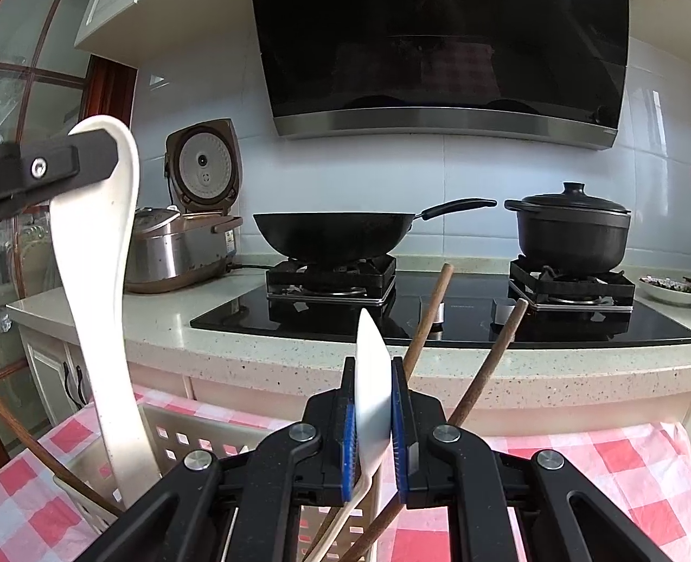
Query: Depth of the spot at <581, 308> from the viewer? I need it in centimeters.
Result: approximately 46.3 centimeters
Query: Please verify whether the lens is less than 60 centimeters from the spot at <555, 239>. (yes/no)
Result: yes
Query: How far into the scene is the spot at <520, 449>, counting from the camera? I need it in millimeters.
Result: approximately 300 millimeters
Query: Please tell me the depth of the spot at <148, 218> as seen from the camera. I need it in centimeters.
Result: approximately 64.5 centimeters
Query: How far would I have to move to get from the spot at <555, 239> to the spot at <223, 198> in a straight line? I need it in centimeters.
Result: approximately 84.0 centimeters
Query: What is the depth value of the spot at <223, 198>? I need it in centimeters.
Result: approximately 90.5 centimeters
